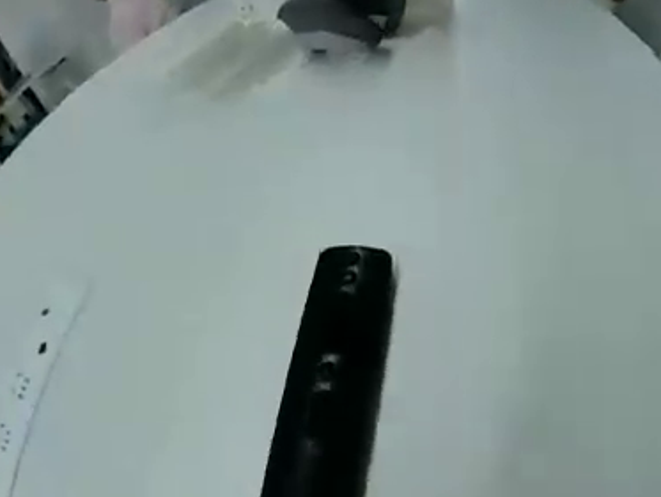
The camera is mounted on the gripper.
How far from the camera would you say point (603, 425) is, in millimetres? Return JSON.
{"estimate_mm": 125}
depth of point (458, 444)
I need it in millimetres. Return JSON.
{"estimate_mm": 135}
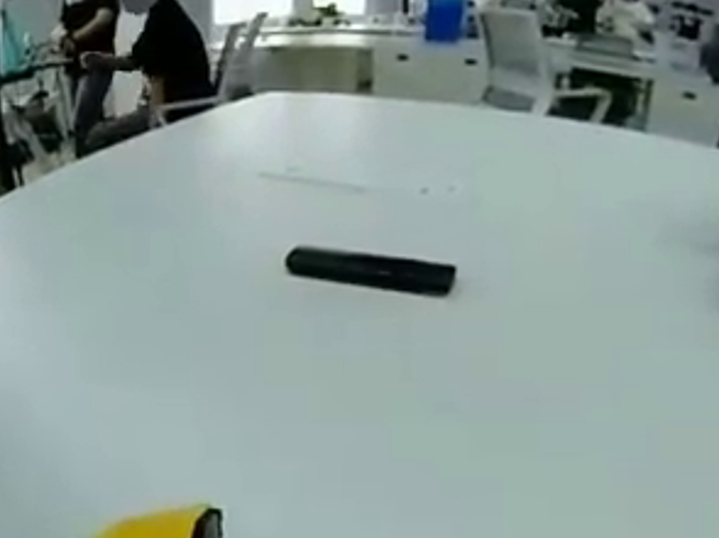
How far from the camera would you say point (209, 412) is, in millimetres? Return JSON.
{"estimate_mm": 312}
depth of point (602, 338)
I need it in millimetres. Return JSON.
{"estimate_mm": 353}
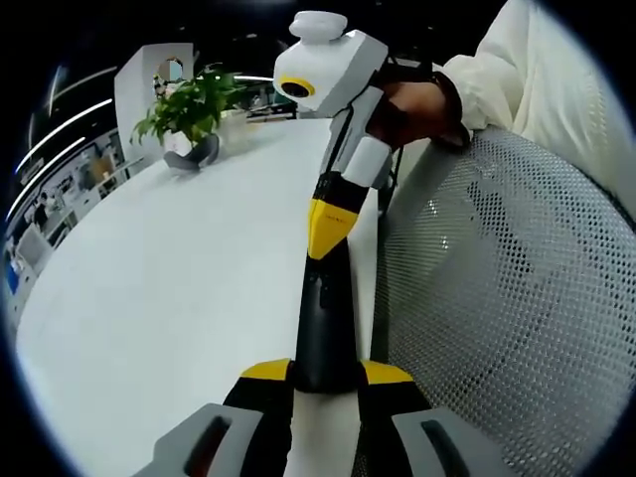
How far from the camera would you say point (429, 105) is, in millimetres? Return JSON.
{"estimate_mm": 119}
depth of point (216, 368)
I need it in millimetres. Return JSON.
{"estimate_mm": 116}
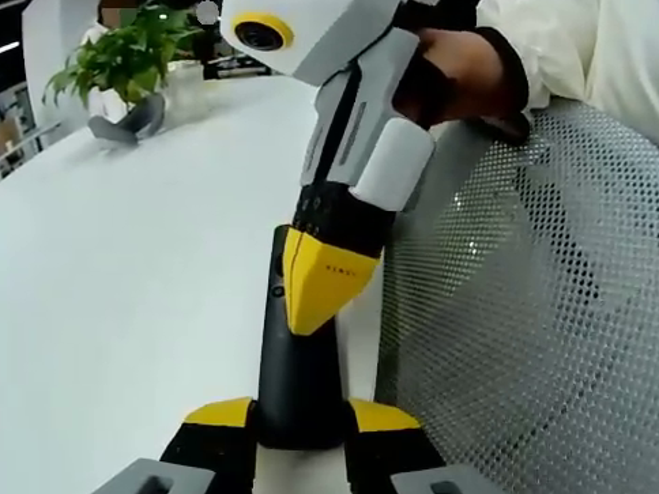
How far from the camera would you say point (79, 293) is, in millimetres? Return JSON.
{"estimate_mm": 161}
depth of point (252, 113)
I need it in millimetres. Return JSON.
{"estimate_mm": 553}
